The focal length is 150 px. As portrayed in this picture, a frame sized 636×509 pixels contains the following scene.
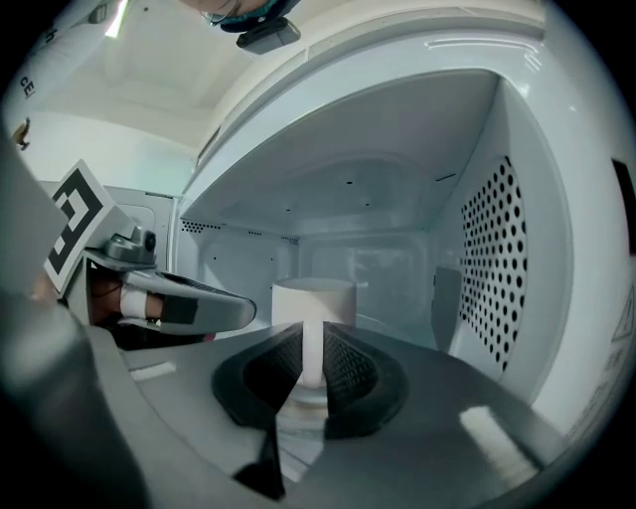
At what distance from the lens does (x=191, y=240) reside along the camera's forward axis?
21.2 cm

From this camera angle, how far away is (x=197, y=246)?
221mm

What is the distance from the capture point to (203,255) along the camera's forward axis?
0.758 feet

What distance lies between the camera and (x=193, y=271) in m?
0.215

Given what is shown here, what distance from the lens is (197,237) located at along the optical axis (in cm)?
22.0

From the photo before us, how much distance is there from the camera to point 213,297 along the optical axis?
0.090 metres
